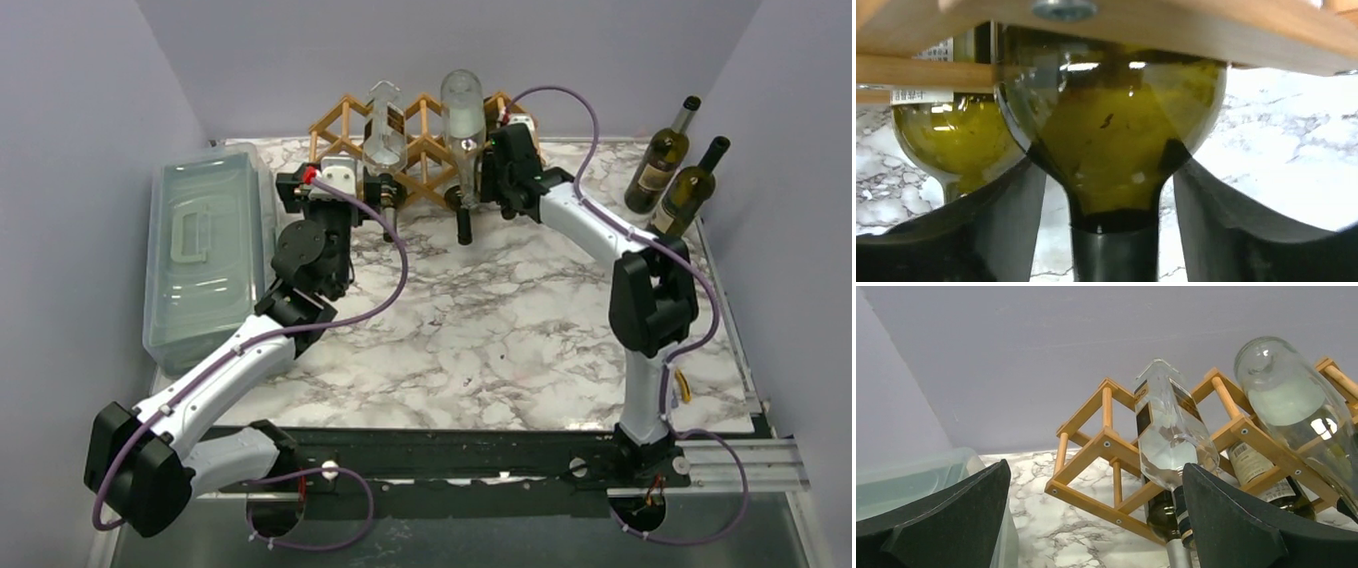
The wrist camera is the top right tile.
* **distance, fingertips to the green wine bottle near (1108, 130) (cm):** 5.7
